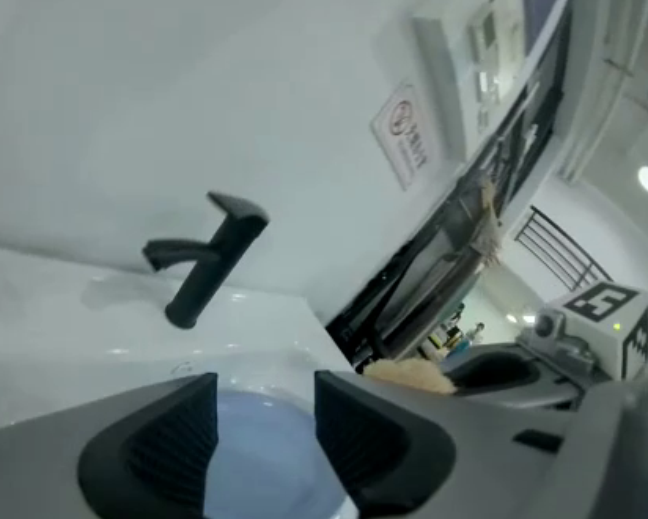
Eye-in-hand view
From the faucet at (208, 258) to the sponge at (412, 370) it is 199 mm.
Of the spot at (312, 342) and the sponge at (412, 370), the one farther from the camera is the spot at (312, 342).
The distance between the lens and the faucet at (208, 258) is 217 mm.
